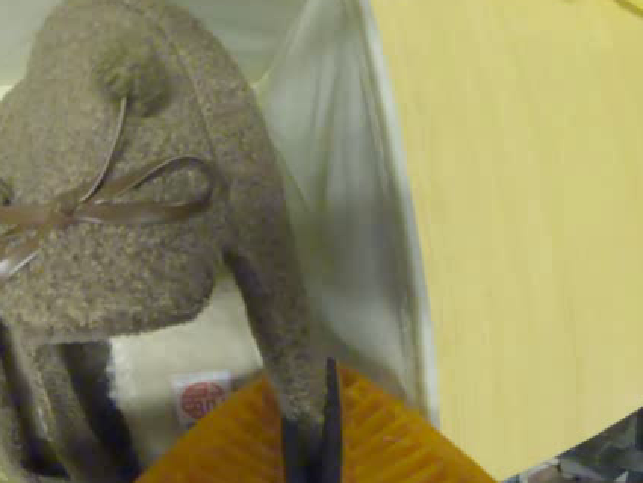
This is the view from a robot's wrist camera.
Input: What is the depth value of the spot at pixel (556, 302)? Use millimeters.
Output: roughly 369 mm
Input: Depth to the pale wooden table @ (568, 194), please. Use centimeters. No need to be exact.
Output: roughly 39 cm
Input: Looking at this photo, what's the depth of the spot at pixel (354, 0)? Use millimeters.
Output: roughly 146 mm
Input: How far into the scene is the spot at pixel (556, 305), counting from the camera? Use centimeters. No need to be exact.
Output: roughly 37 cm
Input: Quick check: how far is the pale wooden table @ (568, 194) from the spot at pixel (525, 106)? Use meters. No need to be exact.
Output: roughly 0.10 m
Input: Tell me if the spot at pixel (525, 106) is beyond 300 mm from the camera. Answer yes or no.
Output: yes
